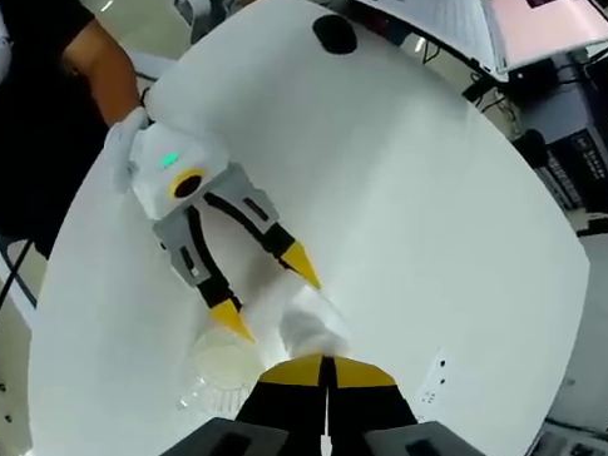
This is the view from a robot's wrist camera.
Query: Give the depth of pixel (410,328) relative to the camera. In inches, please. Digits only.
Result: 12.7
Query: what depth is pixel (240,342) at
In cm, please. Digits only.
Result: 27.8
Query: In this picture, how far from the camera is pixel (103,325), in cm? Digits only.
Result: 24.7
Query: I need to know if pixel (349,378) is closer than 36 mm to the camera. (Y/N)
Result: N
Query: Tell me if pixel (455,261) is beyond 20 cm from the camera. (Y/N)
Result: Y
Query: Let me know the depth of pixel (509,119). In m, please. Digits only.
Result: 1.540
